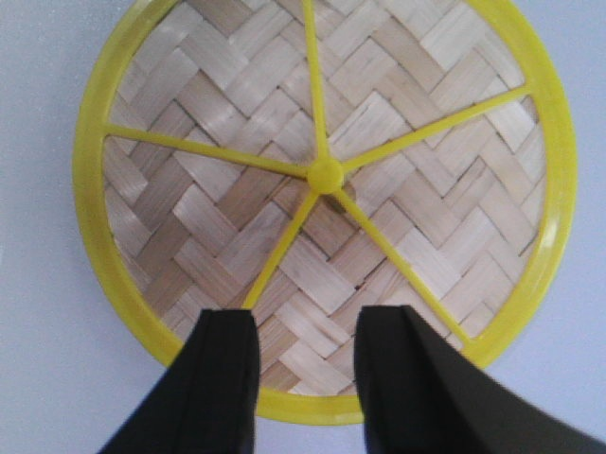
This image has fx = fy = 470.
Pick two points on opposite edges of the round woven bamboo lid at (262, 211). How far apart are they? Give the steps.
Actual span ~ 21.4 cm
Edges: (79, 211), (569, 211)
Span in pixels = 569 - 79 = 490 px
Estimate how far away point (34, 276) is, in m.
0.23
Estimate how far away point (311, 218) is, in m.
0.19
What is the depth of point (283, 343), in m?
0.20
